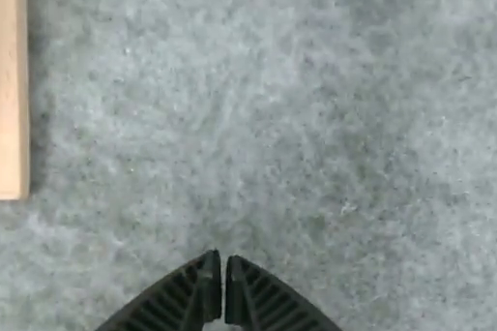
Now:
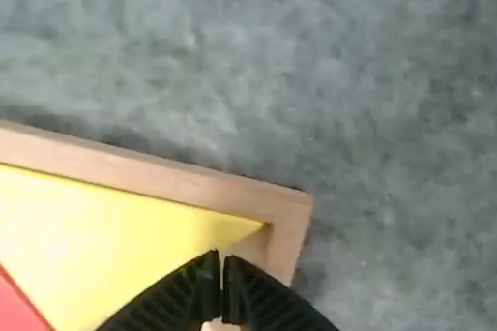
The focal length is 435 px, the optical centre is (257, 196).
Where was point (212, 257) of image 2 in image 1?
on the gripper
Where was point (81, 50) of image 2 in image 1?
out of view
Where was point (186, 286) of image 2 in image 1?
on the gripper
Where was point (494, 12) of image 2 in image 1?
out of view
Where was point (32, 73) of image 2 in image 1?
out of view
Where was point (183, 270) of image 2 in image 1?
on the gripper
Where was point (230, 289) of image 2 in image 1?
on the gripper
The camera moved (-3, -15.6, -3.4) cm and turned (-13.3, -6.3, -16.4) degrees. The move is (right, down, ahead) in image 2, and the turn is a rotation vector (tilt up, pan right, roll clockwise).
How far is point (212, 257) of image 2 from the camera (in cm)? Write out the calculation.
Same point in image 1: it moves with the camera, so can't triangulate
Estimated depth ≈ 12.0 cm
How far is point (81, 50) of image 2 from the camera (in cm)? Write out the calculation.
Same point in image 1: out of view, so can't triangulate
Estimated depth ≈ 11.8 cm
